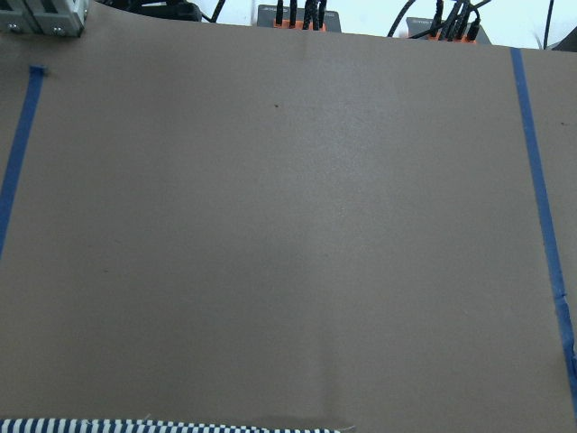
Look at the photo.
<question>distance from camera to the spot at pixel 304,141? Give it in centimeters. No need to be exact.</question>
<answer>About 33 cm.</answer>
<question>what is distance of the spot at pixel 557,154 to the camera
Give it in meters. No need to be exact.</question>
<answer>Its depth is about 0.35 m.</answer>
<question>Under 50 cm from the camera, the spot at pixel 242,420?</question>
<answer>Yep.</answer>
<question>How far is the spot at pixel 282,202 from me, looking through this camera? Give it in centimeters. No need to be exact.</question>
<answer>It's about 31 cm away.</answer>
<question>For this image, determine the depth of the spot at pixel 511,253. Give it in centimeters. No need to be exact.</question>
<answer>Its depth is about 31 cm.</answer>
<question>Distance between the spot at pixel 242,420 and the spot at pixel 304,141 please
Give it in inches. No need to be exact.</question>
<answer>About 8 in apart.</answer>
